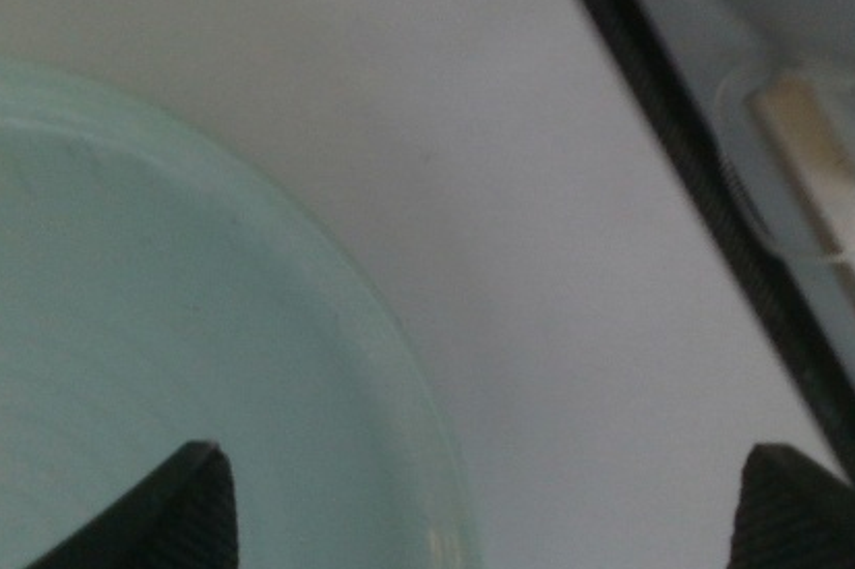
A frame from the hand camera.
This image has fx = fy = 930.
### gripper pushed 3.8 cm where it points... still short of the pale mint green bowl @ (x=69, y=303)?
Yes

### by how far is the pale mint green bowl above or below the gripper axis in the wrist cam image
A correction of 0.7 cm up.

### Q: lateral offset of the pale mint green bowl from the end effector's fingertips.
7.2 cm to the left to line up with the pale mint green bowl.

